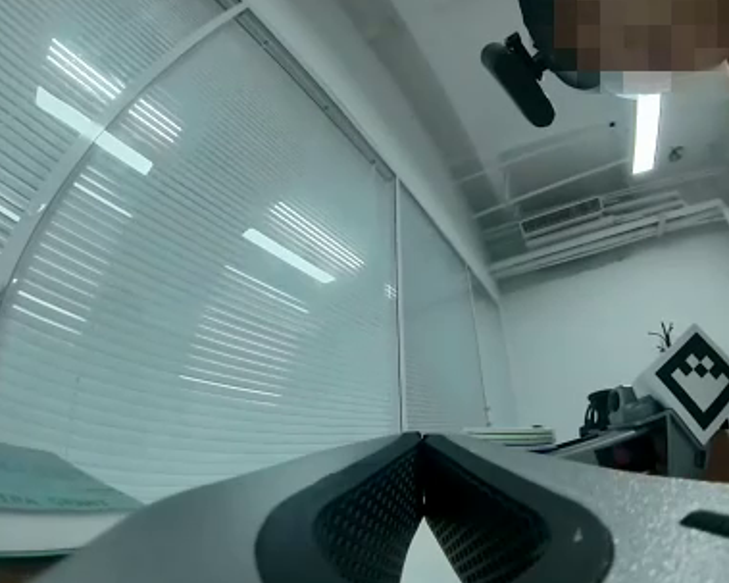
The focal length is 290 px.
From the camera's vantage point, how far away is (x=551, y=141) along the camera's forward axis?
7.325 feet

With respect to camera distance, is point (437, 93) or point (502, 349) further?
point (502, 349)

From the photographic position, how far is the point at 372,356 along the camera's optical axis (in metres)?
1.00

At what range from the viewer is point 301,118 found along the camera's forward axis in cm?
102.9

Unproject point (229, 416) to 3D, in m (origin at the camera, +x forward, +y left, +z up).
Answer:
(0.568, 0.283, -0.253)

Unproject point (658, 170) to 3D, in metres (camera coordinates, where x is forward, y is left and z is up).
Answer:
(2.060, -3.180, 1.392)

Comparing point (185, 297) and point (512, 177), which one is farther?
point (512, 177)

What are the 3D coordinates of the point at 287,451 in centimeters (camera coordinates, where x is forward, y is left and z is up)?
(64.2, 19.0, -37.0)

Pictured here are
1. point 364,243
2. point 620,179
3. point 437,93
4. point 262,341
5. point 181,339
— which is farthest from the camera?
point 620,179

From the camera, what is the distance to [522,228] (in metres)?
2.74

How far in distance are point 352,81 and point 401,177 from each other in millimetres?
612

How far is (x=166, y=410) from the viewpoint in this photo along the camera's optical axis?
1.565 ft

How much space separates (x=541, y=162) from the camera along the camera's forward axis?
8.087ft

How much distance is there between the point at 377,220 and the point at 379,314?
0.46 m

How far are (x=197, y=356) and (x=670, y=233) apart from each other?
4365 mm

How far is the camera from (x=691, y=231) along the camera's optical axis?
6.850ft

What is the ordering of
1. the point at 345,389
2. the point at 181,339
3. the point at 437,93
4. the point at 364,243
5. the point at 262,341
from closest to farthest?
the point at 181,339 → the point at 262,341 → the point at 345,389 → the point at 364,243 → the point at 437,93

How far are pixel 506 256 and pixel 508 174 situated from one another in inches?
40.51

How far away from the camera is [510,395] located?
8.197 feet

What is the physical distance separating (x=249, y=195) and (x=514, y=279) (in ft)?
11.25

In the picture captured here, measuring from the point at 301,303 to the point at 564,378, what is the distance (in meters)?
2.94

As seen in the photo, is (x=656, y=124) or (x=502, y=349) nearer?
(x=656, y=124)

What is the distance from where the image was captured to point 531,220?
2.70 m
